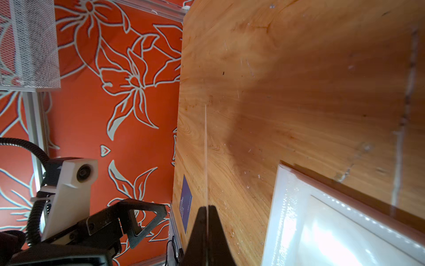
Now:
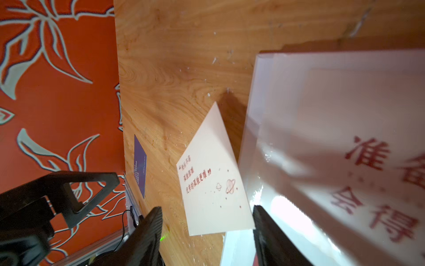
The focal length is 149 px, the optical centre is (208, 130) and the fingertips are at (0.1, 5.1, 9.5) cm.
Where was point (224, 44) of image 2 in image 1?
[257, 143]
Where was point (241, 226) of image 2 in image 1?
out of view
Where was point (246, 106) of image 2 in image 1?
[271, 197]
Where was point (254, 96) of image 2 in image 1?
[276, 193]
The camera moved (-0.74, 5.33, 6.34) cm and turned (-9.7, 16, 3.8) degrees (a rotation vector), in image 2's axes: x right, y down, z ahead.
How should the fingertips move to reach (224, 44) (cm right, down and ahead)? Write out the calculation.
Same point in image 1: (257, 143)
Lens distortion: small, but non-square pixels can throw off triangulation
Estimated depth: about 14.0 cm
Right of the camera: about 1.5 cm
Down from the camera: about -7.5 cm
Offset = (right, down, depth) - fingertips = (1.5, -7.5, 14.0) - (0.1, 5.1, 9.5) = (1.4, -12.6, 4.5) cm
Would closing now pinch that exact spot? no
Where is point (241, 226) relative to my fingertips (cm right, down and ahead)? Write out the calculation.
Same point in image 1: out of view, so can't triangulate
Estimated depth: about 10.5 cm
Right of the camera: about 2.3 cm
Down from the camera: about 6.3 cm
Offset = (right, down, depth) - fingertips = (2.3, 6.3, 10.5) - (0.1, 5.1, 9.5) = (2.2, 1.2, 1.0) cm
Would closing now pinch that exact spot? maybe
